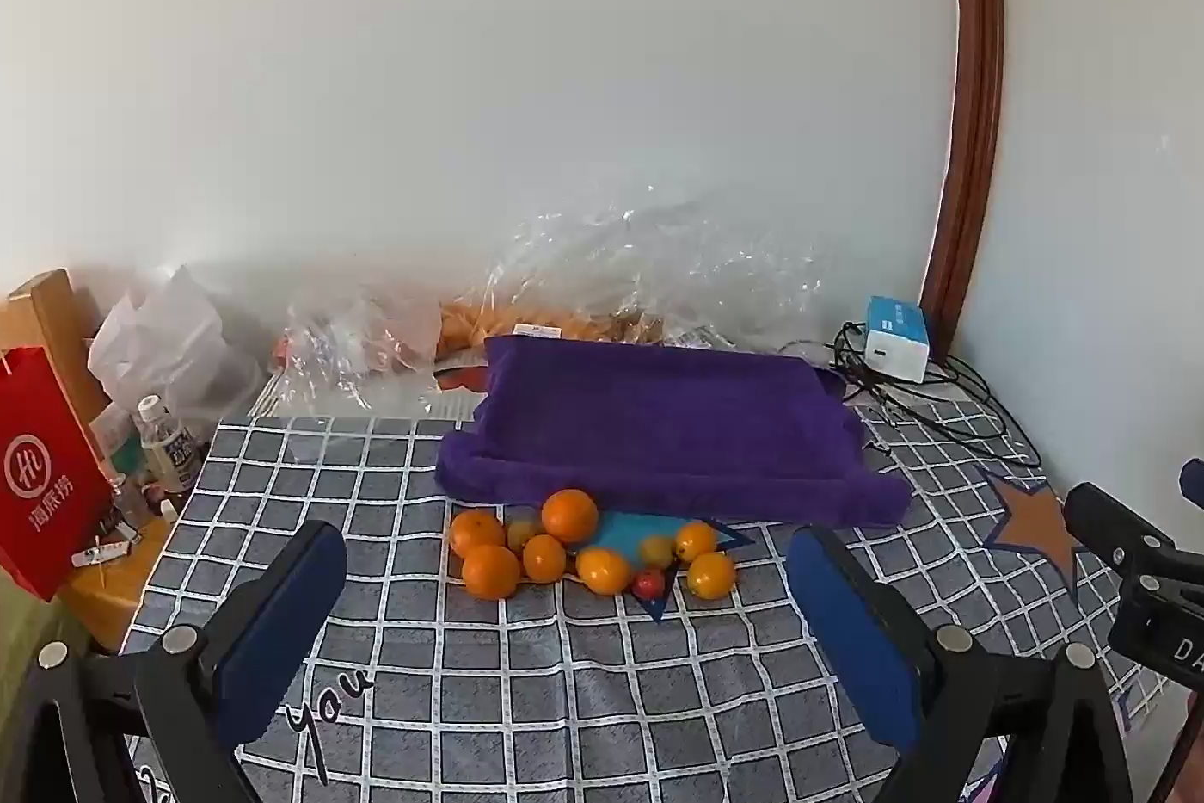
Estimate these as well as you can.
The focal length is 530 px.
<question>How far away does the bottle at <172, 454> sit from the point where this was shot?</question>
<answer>47.4 cm</answer>
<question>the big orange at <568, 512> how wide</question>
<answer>4.2 cm</answer>
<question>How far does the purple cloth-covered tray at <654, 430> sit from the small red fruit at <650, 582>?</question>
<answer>18.6 cm</answer>
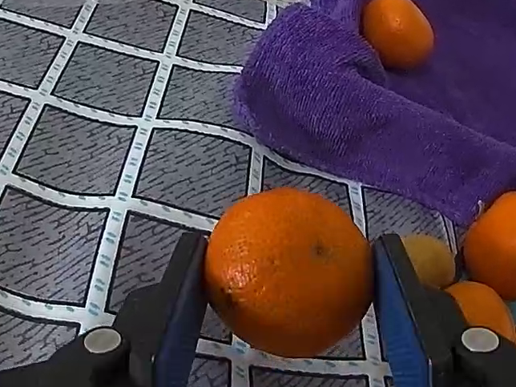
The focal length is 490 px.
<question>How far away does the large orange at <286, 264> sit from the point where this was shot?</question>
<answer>9.8 cm</answer>
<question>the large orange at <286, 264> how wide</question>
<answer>3.7 cm</answer>
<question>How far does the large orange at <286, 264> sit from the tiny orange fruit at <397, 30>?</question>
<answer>16.6 cm</answer>
